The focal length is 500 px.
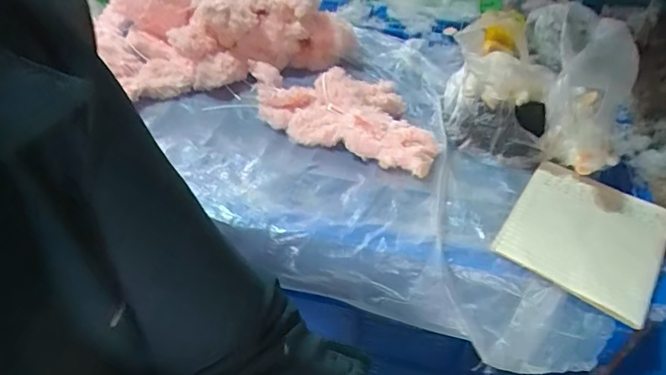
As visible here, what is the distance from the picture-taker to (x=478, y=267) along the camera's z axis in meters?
0.587

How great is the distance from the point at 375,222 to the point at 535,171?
241mm

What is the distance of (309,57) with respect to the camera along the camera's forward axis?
841mm

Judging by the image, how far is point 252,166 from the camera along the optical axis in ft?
2.261

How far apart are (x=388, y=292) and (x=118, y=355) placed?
15.65 inches

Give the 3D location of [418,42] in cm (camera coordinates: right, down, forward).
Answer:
(15.5, -26.4, 90.4)

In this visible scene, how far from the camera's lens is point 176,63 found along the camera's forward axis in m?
0.821

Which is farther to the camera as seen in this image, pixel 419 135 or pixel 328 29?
pixel 328 29

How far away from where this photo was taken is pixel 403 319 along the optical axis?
61.6 centimetres

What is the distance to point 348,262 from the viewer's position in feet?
1.922

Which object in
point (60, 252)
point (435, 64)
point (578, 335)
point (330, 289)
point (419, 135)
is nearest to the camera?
point (60, 252)

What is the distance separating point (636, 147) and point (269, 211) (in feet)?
1.793

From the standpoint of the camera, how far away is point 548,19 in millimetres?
833

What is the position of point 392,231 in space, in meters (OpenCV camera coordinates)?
(0.073, 0.054, 0.611)

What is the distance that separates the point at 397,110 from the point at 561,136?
8.98 inches

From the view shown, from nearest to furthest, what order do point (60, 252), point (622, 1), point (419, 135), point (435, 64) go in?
point (60, 252) → point (419, 135) → point (435, 64) → point (622, 1)

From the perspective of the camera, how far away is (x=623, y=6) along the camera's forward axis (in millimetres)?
1197

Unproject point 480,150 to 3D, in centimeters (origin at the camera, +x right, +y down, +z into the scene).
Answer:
(21.1, -5.4, 71.1)

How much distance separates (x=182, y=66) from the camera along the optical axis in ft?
2.670

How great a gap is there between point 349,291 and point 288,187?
16.1 centimetres

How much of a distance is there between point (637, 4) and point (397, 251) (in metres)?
1.014

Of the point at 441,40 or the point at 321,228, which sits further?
the point at 441,40
